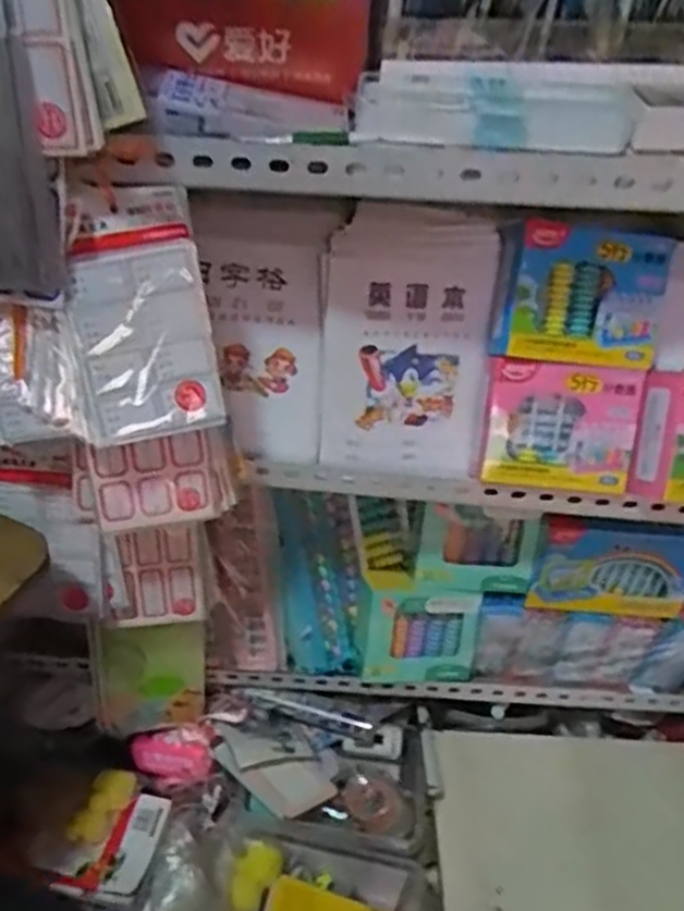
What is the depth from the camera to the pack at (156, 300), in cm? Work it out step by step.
Edge pixels: (118, 188), (161, 437)
Actual size across the line of sight ≈ 17.7 cm
Apparent size = √((161 − 118)² + (437 − 188)²) = 253 px
Focal length ≈ 800 px
Depth = focal length × actual size / apparent size = 800 × 17.7 / 253 = 56.0 cm
